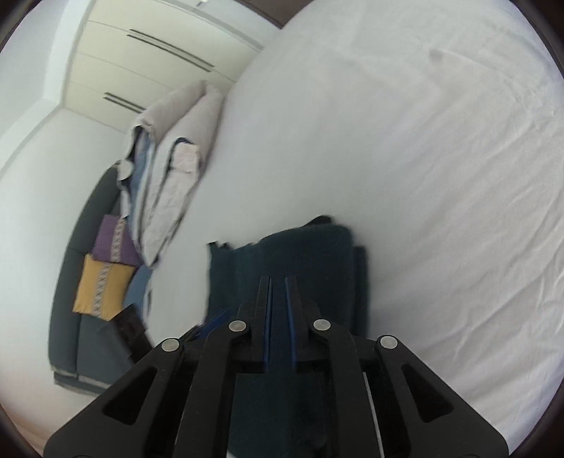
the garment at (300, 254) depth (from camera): 6.8 inches
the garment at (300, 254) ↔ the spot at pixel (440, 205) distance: 4.5 inches
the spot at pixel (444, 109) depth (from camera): 4.6 inches
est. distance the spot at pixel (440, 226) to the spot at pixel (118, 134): 115.7 inches
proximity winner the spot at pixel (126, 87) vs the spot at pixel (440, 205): the spot at pixel (440, 205)
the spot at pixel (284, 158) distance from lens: 11.9 inches
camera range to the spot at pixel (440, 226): 4.3 inches
